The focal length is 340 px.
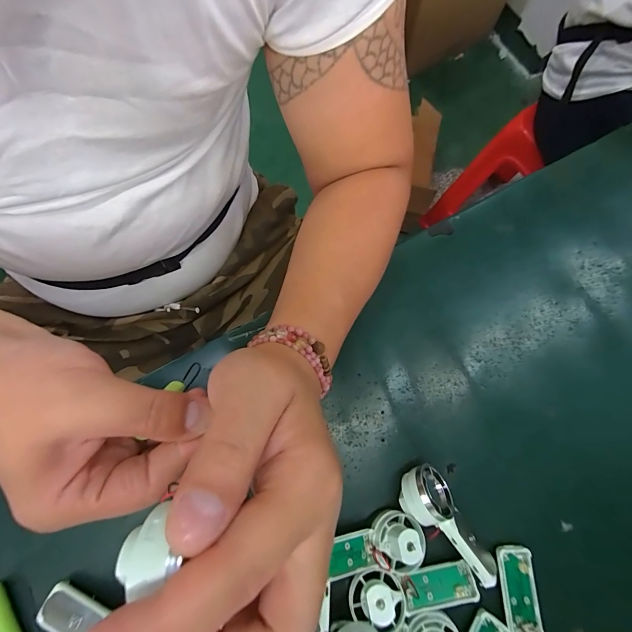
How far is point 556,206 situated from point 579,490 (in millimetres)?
278

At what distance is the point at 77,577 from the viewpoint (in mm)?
259

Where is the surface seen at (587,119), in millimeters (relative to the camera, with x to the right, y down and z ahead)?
(506, -367, 633)

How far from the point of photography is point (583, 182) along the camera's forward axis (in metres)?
0.374

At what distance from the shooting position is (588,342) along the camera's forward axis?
319 millimetres

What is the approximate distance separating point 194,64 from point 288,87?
6.9cm

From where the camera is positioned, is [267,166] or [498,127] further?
[498,127]

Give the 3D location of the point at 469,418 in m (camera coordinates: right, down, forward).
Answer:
(0.135, 0.090, 0.300)

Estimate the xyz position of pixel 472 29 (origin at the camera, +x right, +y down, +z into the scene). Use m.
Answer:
(0.660, -1.207, 1.429)

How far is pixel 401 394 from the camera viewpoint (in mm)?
302

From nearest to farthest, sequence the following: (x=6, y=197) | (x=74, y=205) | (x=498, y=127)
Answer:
(x=6, y=197) < (x=74, y=205) < (x=498, y=127)

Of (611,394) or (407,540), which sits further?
(611,394)

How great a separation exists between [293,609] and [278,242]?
15.86 inches

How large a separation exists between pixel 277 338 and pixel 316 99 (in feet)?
0.566

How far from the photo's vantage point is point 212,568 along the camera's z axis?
104mm

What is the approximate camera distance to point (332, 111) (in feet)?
0.803

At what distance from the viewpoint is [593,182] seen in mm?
376

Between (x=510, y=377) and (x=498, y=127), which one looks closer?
(x=510, y=377)

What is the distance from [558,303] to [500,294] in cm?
5.5

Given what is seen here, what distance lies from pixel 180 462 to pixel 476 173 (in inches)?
38.52

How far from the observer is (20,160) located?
0.213 meters

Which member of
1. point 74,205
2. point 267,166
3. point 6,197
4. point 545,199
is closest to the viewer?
point 6,197

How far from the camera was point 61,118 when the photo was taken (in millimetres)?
205
